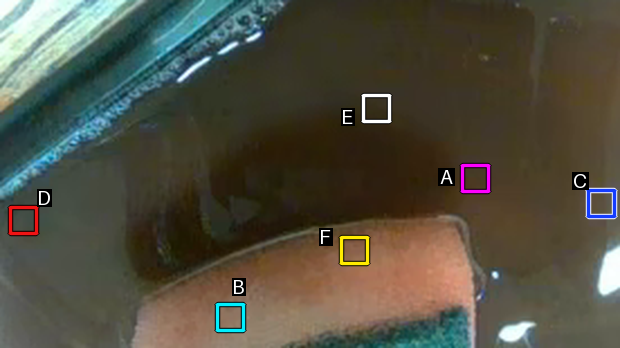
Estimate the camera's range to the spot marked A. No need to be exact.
4 inches.
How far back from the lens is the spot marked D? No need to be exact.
5 inches.
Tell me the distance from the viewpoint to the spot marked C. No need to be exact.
4 inches.
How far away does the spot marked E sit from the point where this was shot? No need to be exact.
4 inches.
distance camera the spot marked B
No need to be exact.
4 inches.
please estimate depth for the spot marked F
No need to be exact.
4 inches.
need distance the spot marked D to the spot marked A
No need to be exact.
3 inches.
